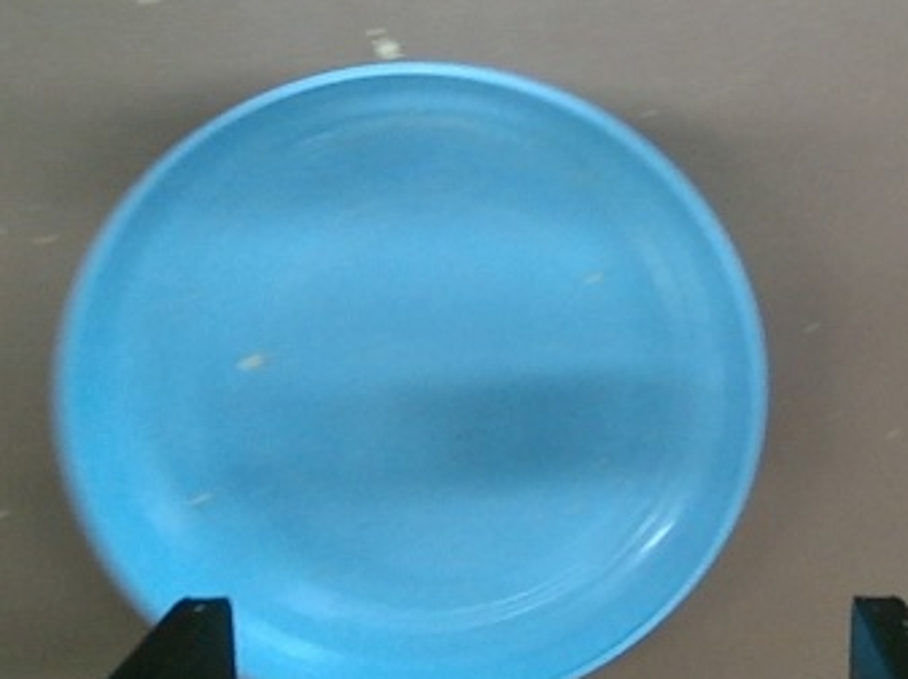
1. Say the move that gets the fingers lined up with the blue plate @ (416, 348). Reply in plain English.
Shift 4.9 cm left and 1.2 cm up.
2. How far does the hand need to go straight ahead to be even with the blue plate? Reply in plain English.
Estimated 15.2 cm.
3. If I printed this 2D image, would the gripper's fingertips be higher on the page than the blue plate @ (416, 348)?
No.
